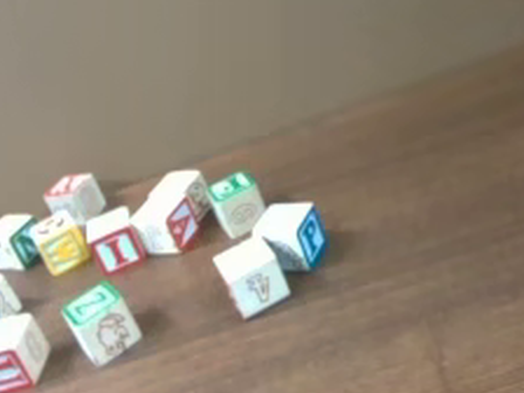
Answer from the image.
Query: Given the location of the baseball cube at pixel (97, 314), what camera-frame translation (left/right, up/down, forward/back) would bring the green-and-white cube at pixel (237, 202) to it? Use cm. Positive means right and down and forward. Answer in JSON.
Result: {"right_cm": -7.0, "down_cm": 5.4, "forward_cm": -7.5}
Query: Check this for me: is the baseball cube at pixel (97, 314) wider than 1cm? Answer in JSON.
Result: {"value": true}
